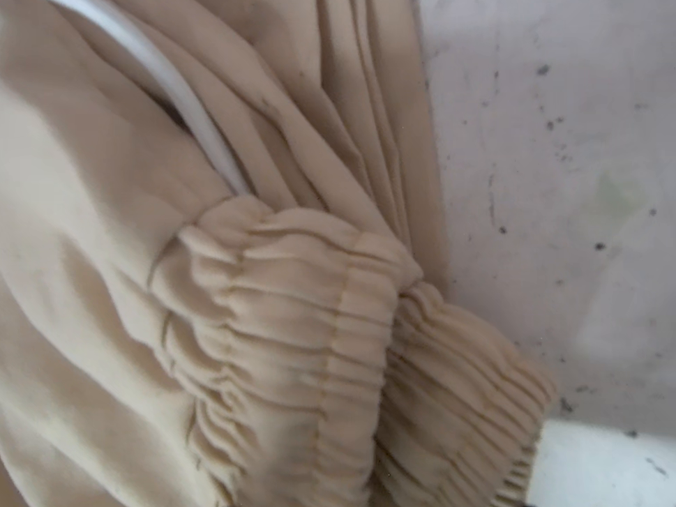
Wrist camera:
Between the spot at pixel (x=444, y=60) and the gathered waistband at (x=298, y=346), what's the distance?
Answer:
6.5 cm
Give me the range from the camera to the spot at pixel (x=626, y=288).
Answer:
9.4 cm
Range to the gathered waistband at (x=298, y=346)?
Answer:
8.4 cm
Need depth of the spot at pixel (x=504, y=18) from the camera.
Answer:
9.4 cm
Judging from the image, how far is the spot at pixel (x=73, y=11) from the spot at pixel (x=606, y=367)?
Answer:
13.4 cm
